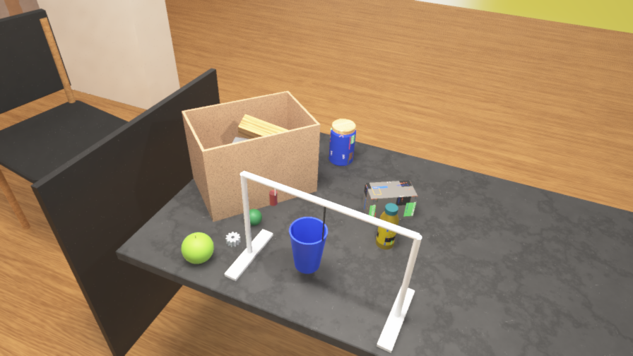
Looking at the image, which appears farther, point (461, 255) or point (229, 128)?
point (229, 128)

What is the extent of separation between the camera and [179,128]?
4.545 ft

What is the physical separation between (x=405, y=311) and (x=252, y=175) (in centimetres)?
42.8

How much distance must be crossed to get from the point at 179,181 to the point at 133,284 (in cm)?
36.7

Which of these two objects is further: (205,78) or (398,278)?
(205,78)

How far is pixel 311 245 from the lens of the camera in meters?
0.85

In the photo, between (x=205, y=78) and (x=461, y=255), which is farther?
(x=205, y=78)

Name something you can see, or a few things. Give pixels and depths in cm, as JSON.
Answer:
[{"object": "bottle", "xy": [385, 235], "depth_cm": 101.4}, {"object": "cup", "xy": [306, 251], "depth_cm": 86.8}, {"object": "jar", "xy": [342, 142], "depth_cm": 124.6}, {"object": "box", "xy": [389, 195], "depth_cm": 108.1}]

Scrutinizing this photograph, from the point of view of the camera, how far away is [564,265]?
1026mm

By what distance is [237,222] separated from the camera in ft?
3.60

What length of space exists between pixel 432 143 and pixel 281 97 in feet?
5.16

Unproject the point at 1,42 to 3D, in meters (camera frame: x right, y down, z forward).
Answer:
(-1.150, -0.494, 1.552)

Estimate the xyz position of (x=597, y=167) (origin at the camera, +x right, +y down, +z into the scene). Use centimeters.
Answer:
(160.8, -5.9, 243.2)

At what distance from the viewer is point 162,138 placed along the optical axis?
51.96 inches

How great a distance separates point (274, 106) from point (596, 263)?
36.20 inches

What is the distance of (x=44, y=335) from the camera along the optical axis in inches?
58.61

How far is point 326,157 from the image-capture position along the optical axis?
1.34 meters

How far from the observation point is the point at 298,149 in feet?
3.56
